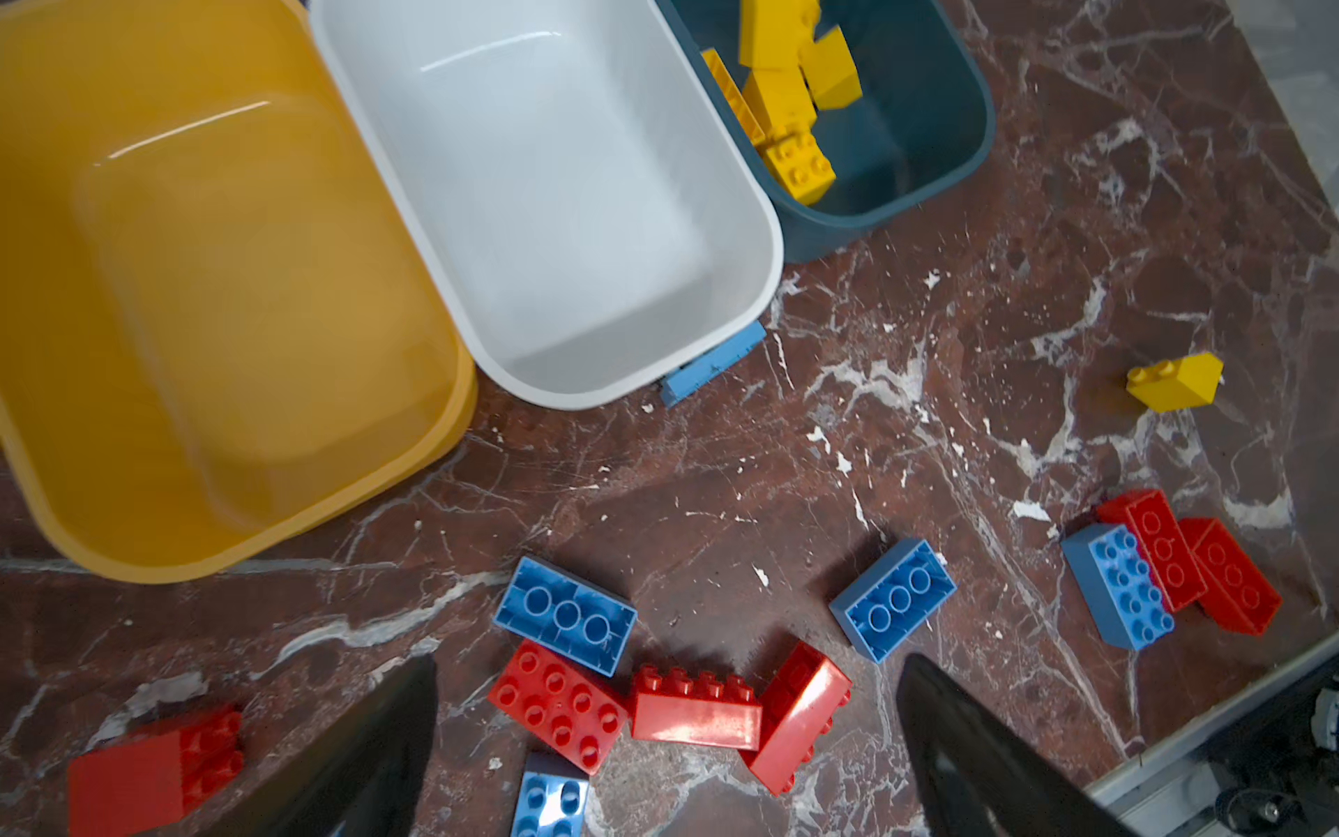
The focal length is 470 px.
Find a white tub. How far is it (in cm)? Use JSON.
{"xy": [551, 182], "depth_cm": 28.9}
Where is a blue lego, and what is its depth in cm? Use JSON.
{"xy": [565, 612], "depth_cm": 23.9}
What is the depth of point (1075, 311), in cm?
34.2
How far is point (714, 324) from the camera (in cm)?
22.9
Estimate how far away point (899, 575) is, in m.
0.271
